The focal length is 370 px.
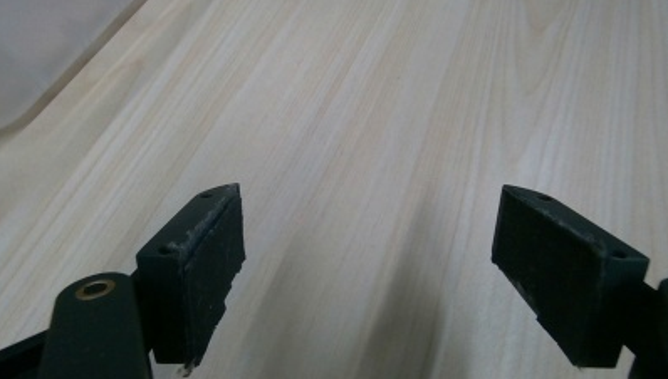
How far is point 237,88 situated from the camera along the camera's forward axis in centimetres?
15.9

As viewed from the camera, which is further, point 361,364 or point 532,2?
point 532,2

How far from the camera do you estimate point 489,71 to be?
17.0 cm

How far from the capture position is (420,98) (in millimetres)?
161

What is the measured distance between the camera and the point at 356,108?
157mm

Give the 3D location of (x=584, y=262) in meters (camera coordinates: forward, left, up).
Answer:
(0.069, -0.048, -0.014)

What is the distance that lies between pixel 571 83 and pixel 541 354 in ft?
0.409

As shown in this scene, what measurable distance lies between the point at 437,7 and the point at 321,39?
6.5 cm

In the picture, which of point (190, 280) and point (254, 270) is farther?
point (254, 270)

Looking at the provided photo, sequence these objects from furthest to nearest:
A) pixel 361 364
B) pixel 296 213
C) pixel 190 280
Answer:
pixel 296 213, pixel 361 364, pixel 190 280

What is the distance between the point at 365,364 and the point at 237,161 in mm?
86

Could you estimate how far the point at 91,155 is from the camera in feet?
0.465

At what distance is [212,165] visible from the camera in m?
0.142

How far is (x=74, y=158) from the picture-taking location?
0.141 metres

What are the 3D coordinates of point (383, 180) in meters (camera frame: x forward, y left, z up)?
(0.143, -0.019, 0.004)

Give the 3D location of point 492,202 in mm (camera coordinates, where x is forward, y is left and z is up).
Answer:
(141, -62, -5)

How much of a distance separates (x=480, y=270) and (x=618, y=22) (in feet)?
0.539

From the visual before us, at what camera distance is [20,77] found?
0.439 ft

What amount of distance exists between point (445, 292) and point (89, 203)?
0.432 ft

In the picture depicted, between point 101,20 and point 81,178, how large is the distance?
73 millimetres

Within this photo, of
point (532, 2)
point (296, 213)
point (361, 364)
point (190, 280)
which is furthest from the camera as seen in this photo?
point (532, 2)

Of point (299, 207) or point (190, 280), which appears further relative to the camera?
point (299, 207)

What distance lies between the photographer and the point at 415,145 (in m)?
0.151
